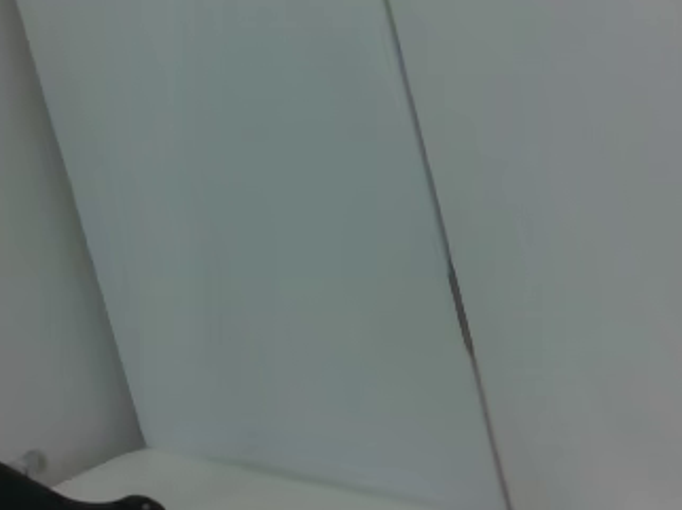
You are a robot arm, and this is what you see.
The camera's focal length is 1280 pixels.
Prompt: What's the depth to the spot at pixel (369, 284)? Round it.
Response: It's roughly 84cm from the lens.

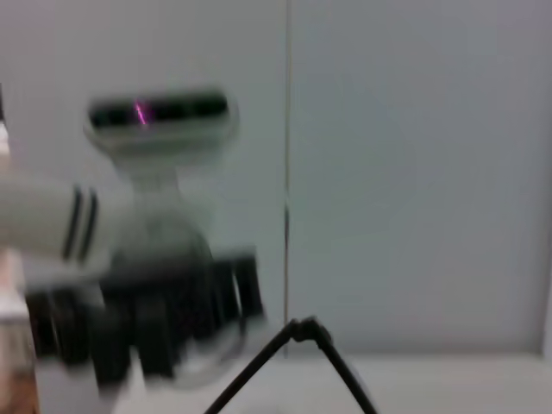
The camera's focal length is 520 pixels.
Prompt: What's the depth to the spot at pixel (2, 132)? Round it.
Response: It's roughly 76cm from the lens.

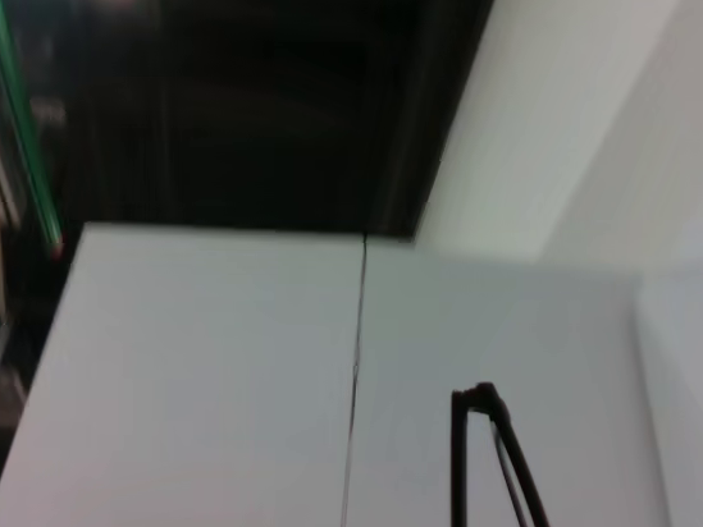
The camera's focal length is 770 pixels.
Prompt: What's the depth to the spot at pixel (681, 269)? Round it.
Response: It's roughly 96cm from the lens.

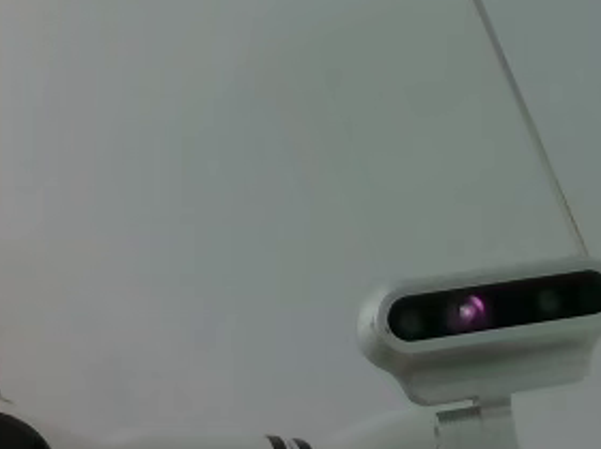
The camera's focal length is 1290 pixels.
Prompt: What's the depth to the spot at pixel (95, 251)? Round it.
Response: It's roughly 90cm from the lens.

